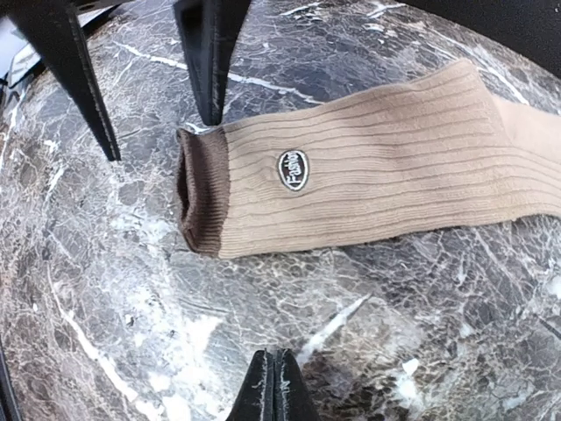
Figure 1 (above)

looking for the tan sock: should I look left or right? right
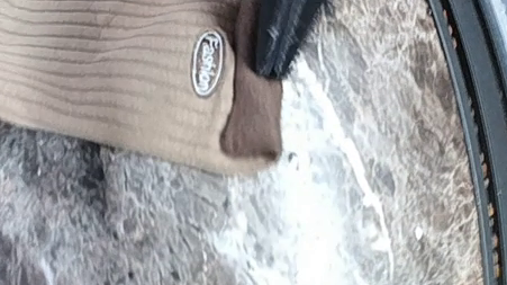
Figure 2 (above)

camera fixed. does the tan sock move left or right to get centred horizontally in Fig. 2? right
